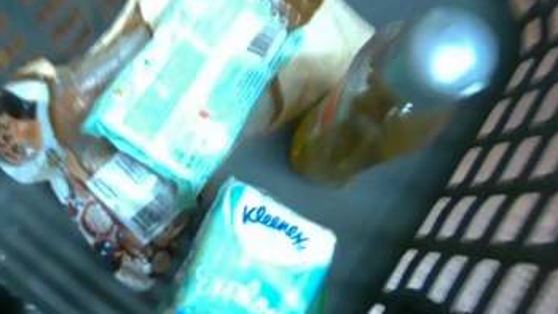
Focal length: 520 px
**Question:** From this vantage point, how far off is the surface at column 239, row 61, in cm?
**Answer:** 28.7 cm

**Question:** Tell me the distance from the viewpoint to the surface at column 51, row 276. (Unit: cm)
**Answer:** 29.9 cm

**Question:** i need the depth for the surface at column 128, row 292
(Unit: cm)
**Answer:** 30.5 cm

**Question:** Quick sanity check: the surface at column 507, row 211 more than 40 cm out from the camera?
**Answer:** no

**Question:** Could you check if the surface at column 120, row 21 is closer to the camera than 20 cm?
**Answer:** no

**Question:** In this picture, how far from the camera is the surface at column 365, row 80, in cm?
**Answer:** 20.8 cm

